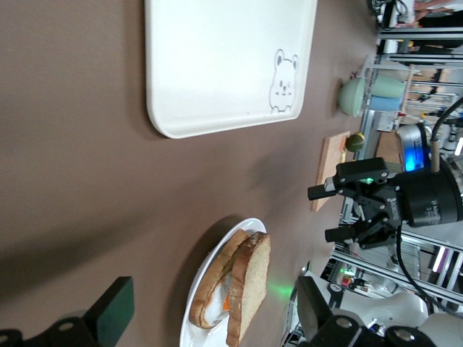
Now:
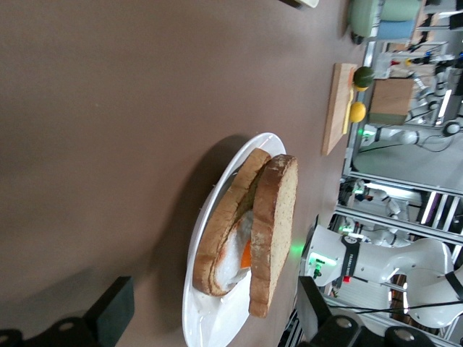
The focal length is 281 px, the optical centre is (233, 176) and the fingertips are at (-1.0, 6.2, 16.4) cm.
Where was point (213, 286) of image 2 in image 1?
[202, 322]
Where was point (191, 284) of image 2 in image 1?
[187, 319]
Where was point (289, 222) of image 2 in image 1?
[262, 278]
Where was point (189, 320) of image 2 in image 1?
[183, 344]
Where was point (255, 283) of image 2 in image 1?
[231, 322]
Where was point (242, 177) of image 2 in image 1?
[228, 248]
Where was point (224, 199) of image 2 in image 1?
[215, 263]
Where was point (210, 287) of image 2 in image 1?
[200, 322]
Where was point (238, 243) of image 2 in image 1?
[222, 293]
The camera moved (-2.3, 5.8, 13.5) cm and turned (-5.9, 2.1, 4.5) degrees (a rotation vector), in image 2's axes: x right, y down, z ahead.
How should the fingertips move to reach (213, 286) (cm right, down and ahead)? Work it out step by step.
Match in image 1: (202, 322)
Lens distortion: small
With the camera's turn undone = (202, 322) rotated by (5.9, -2.1, -4.5) degrees = (203, 290)
Disparity in x = 203 - 213 = -10 px
Pixels from centre = 203 - 233 = -30 px
Depth = (focal length · move right - pixels from centre · move ahead) / disparity = (281 · (-2.3) - (-30) · 13.5) / (-10) = (-646.3 - (-405)) / (-10) = -241.3 / (-10) = 24.1 cm
Right of the camera = (x - centre x) · depth / focal length = (213 - 233) · 24.1 / 281 = -1.7 cm
Down from the camera = (y - centre y) · depth / focal length = (286 - 176) · 24.1 / 281 = 9.4 cm
Offset = (right, down, depth) - fingertips = (-1.7, 9.4, 24.1) - (-1.0, 6.2, 16.4) = (-0.7, 3.2, 7.7) cm
Is that point where the fingertips would close? no
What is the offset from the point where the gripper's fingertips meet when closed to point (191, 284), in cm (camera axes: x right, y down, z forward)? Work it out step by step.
Match in image 1: (187, 319)
Lens distortion: small
With the camera's turn undone = (187, 319) rotated by (5.9, -2.1, -4.5) degrees = (189, 288)
Disparity in y = 288 - 284 = 4 px, too small to triangulate
Depth ≈ 21.2 cm
Right of the camera = (x - centre x) · depth / focal length = (191 - 233) · 21.2 / 281 = -3.2 cm
Down from the camera = (y - centre y) · depth / focal length = (284 - 176) · 21.2 / 281 = 8.1 cm
Offset = (right, down, depth) - fingertips = (-3.2, 8.1, 21.2) - (-1.0, 6.2, 16.4) = (-2.2, 1.9, 4.8) cm
Is that point where the fingertips would close? no
